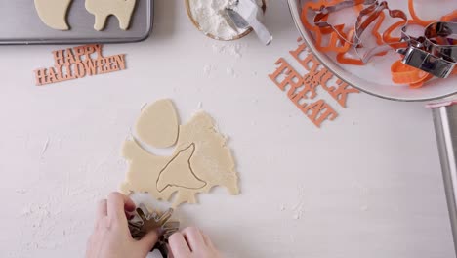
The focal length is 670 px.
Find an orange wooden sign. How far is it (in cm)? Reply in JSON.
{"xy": [79, 64], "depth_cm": 111.0}
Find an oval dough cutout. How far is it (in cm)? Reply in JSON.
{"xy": [158, 124], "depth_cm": 110.4}
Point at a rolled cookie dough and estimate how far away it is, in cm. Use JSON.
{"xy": [180, 173], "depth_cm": 109.8}
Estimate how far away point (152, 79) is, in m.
1.116
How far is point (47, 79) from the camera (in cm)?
110.7
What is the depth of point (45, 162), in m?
1.103
